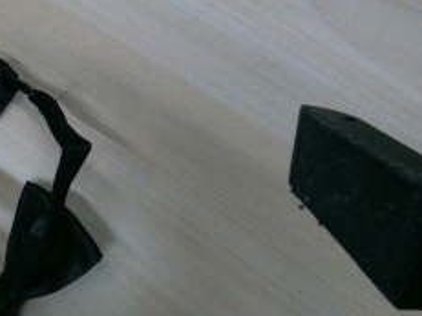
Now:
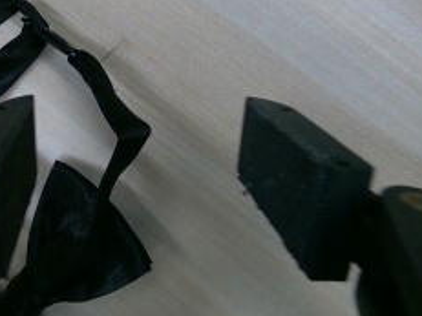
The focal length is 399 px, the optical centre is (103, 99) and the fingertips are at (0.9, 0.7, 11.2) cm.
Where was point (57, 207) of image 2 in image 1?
[28, 217]
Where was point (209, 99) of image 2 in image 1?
[144, 123]
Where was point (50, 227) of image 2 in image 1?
[24, 235]
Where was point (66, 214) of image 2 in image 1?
[35, 222]
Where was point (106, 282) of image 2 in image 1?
[67, 275]
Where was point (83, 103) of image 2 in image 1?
[44, 133]
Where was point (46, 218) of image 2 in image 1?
[21, 228]
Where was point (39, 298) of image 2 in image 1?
[13, 293]
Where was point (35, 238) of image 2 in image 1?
[12, 245]
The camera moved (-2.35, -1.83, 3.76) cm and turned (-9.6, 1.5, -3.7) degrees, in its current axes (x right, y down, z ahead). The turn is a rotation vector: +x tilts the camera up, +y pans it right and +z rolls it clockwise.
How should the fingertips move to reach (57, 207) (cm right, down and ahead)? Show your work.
In image 1: (28, 217)
Lens distortion: small
With the camera's turn undone = (28, 217) rotated by (9.6, -1.5, 3.7) degrees = (15, 142)
Parallax in y = 142 - 207 = -65 px
Pixels from centre = 142 - 99 = 43 px
Depth = (focal length * move down - pixels from centre * move ahead) / parallax = (399 * (-1.83) - 43 * 3.76) / (-65) = (-730.17 - 161.68) / (-65) = -891.85 / (-65) = 13.7 cm
Right of the camera = (x - centre x) * depth / focal length = (57 - 103) * 13.7 / 399 = -1.6 cm
Down from the camera = (y - centre y) * depth / focal length = (207 - 99) * 13.7 / 399 = 3.7 cm
Offset = (right, down, depth) - fingertips = (-1.6, 3.7, 13.7) - (0.9, 0.7, 11.2) = (-2.5, 3.0, 2.5) cm
Between the fingers? no
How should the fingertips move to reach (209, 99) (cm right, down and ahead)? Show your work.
In image 1: (144, 123)
Lens distortion: small
With the camera's turn undone = (144, 123) rotated by (9.6, -1.5, 3.7) degrees = (134, 58)
Parallax in x = 134 - 209 = -75 px
Pixels from centre = 134 - 103 = 31 px
Depth = (focal length * move right - pixels from centre * move ahead) / parallax = (399 * (-2.35) - 31 * 3.76) / (-75) = (-937.65 - 116.56) / (-75) = -1054.21 / (-75) = 14.1 cm
Right of the camera = (x - centre x) * depth / focal length = (209 - 103) * 14.1 / 399 = 3.7 cm
Down from the camera = (y - centre y) * depth / focal length = (99 - 99) * 14.1 / 399 = 0.0 cm
Offset = (right, down, depth) - fingertips = (3.7, 0.0, 14.1) - (0.9, 0.7, 11.2) = (2.8, -0.7, 2.9) cm
Between the fingers? no
